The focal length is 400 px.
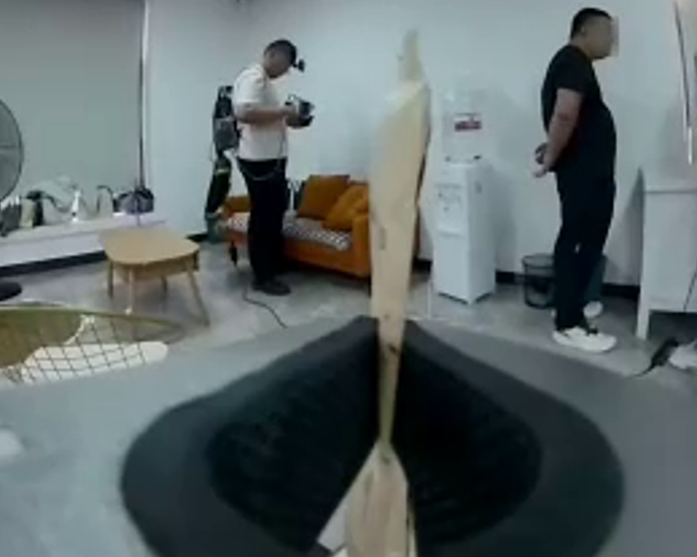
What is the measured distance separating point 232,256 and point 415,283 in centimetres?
169.9

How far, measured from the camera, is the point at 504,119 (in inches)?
95.64

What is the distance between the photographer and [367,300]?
2759mm

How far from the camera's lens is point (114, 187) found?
3.72 meters

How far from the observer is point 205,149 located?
13.540 feet

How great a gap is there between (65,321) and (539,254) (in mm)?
2571

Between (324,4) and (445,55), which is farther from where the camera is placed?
(324,4)

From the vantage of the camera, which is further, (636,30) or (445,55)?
(445,55)

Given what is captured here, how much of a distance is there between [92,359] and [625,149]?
271.4 cm

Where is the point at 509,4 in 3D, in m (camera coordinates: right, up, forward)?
(1.080, 1.746, 2.108)

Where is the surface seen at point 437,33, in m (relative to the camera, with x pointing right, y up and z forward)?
(0.642, 1.738, 2.512)

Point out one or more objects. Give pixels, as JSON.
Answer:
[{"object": "toothbrush", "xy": [402, 189]}]

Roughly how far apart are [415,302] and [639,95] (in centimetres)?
188.5

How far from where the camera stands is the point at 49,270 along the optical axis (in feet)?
10.87

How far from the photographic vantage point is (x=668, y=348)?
1606mm

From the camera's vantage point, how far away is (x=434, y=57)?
8.514 feet

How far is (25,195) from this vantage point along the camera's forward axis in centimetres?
315.3

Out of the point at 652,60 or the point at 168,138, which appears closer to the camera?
the point at 652,60
